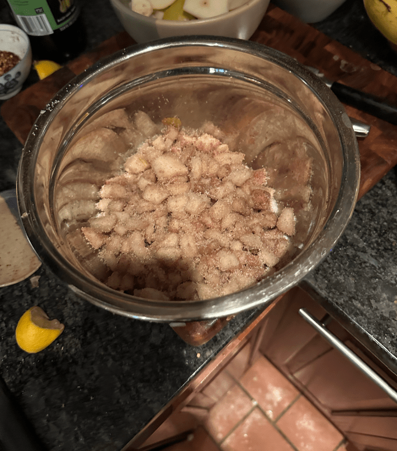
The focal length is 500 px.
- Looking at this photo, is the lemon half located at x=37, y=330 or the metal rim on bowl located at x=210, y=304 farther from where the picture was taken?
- The lemon half, it's more distant.
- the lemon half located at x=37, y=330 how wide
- I'd estimate 4.9 cm.
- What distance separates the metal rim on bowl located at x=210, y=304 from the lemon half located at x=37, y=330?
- I'd say 21.1 cm.
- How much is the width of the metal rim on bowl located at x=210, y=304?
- The metal rim on bowl located at x=210, y=304: about 29.9 cm.
